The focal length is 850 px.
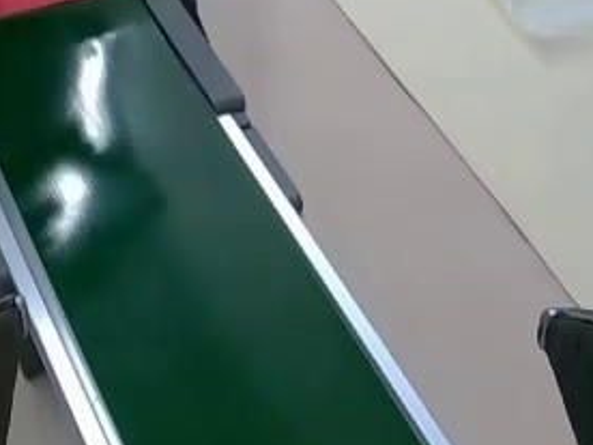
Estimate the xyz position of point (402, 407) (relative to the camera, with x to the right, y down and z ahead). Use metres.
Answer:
(0.031, 0.055, 0.254)

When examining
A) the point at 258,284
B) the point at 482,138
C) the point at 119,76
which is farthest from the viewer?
the point at 482,138

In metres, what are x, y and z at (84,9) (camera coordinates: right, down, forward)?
(-0.087, -0.087, 0.348)

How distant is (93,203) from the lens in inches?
11.24

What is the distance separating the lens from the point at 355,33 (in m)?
0.455

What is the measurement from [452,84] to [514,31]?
0.058 metres

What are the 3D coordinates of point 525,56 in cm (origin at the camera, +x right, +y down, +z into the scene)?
(11.8, -8.5, 46.0)

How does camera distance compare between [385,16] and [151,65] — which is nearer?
[151,65]

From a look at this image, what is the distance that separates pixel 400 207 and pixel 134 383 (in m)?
0.177

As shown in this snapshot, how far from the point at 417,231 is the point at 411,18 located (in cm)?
14.4

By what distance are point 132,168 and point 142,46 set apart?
65mm

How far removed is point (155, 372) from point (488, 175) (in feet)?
0.703

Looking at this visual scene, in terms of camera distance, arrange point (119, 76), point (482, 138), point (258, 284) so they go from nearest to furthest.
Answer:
point (258, 284) → point (119, 76) → point (482, 138)

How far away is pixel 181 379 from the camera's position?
0.247m

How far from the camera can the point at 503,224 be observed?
1.268 ft

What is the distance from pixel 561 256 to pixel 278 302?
161mm

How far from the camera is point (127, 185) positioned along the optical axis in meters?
0.293

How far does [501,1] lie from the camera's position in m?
0.481

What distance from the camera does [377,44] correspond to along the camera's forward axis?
1.478 ft

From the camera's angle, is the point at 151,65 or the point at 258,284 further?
the point at 151,65

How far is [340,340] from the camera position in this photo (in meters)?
0.265

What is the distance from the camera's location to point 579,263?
0.377m
